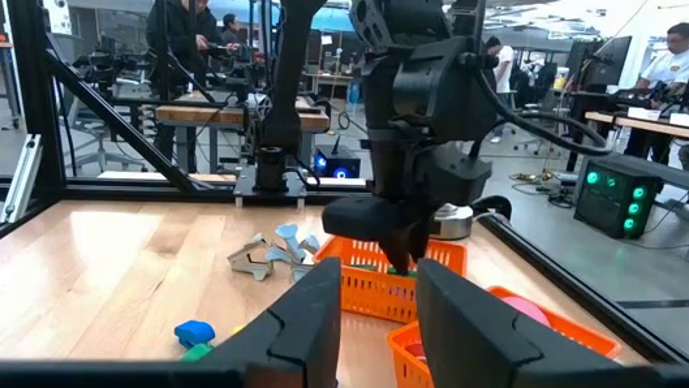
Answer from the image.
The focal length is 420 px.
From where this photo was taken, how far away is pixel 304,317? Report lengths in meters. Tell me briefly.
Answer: The camera sees pixel 304,317 at a depth of 0.071 meters.
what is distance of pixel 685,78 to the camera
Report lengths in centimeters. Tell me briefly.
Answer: The depth of pixel 685,78 is 325.3 centimeters.
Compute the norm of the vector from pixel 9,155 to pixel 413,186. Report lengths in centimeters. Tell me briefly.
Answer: From pixel 9,155 to pixel 413,186 it is 376.4 centimeters.
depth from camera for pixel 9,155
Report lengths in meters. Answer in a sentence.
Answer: Relative to the camera, pixel 9,155 sits at a depth of 3.134 meters.
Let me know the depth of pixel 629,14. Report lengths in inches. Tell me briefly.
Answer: The depth of pixel 629,14 is 147.8 inches.
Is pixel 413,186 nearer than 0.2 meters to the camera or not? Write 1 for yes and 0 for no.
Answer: 0
